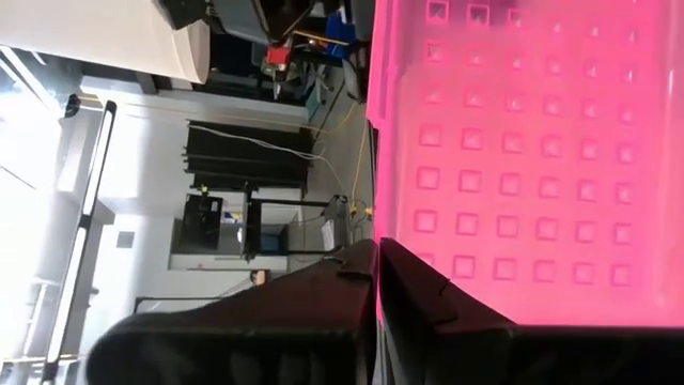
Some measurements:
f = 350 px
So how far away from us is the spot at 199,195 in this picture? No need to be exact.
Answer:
~3.4 m.
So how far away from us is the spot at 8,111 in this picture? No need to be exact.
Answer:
~3.3 m.
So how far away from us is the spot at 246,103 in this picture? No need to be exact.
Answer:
~5.1 m.
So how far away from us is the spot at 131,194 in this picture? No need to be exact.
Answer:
~4.3 m.
